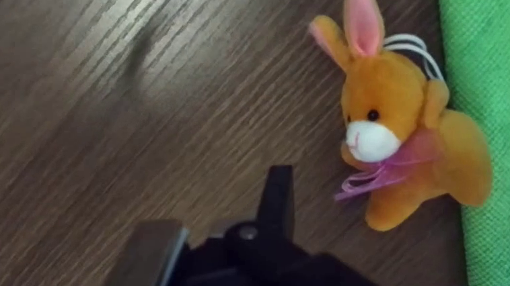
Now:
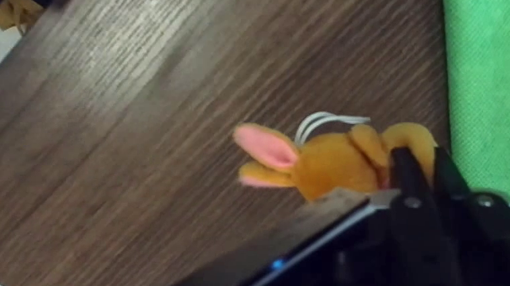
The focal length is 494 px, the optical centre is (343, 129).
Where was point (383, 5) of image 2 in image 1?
out of view
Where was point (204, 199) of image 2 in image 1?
[115, 109]
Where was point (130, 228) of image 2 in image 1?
[25, 149]
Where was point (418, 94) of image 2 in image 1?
out of view
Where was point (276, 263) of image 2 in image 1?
on the gripper
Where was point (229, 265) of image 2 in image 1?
on the gripper
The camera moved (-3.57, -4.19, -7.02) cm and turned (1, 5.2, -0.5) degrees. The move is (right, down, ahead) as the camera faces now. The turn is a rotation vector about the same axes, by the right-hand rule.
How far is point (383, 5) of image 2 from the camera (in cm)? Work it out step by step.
In image 1: out of view, so can't triangulate
Estimated depth ≈ 24.3 cm
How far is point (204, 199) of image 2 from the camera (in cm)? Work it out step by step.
In image 1: (115, 109)
Lens distortion: small
Corrected for the turn = (115, 109) rotated by (-1, -5.2, 0.5) degrees = (58, 115)
Shift in x = 58 − 204 = -146 px
Pixels from centre = 58 − 343 = -285 px
Depth = (focal length × move right − pixels from centre × move ahead) / shift = (494 × (-3.57) − (-285) × (-7.02)) / (-146) = (-1763.58 − 2000.7) / (-146) = -3764.28 / (-146) = 25.8 cm
